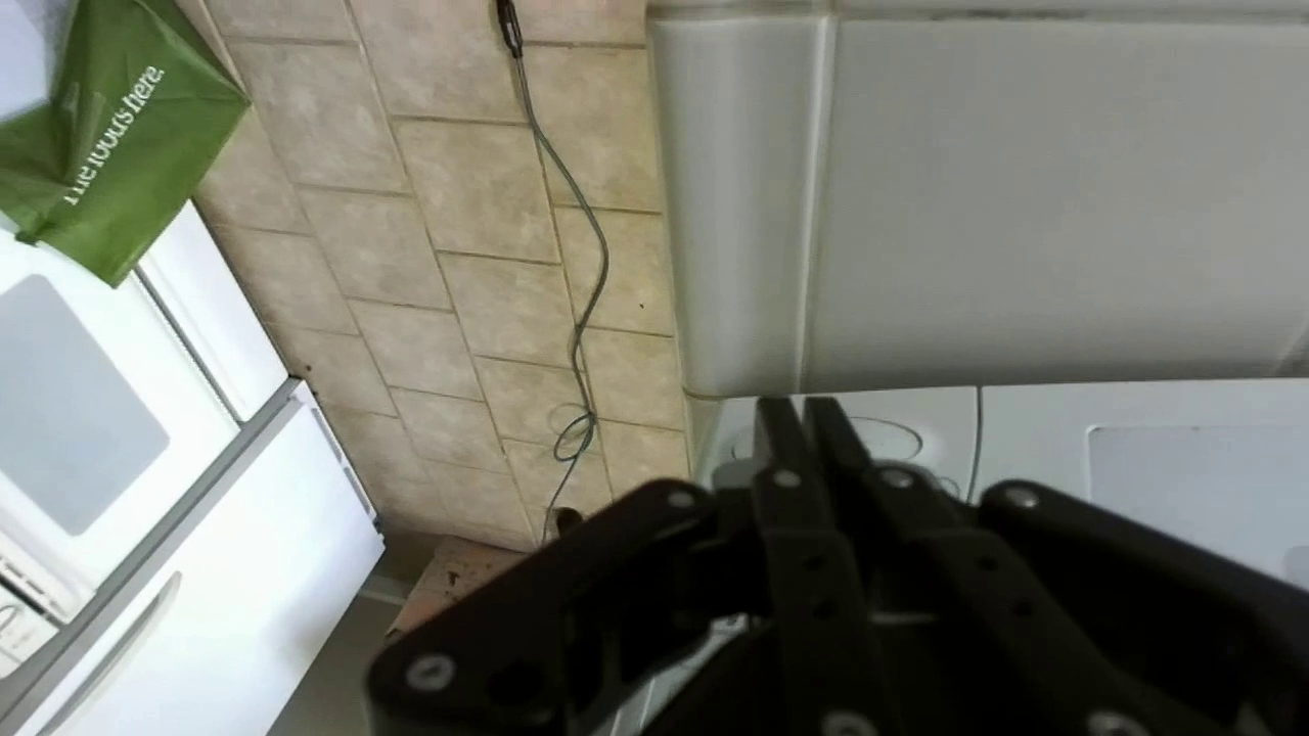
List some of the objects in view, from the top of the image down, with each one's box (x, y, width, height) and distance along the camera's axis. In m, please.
green plastic bag: [0, 0, 249, 286], 1.338 m
gray cable: [513, 57, 97, 488], 1.961 m
white microwave: [0, 204, 286, 473], 1.650 m

